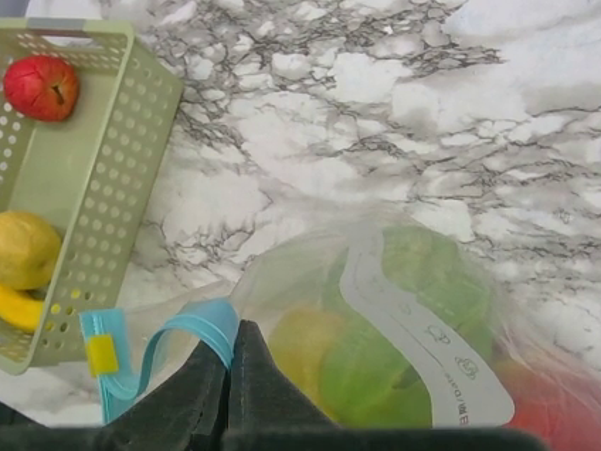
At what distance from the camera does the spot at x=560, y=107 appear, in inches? 14.8 in
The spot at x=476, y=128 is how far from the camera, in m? 0.395 m
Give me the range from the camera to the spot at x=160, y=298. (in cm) 47.1 cm
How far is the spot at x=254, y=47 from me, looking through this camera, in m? 0.494 m
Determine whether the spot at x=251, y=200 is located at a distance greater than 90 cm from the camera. no
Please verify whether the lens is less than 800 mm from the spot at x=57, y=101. yes
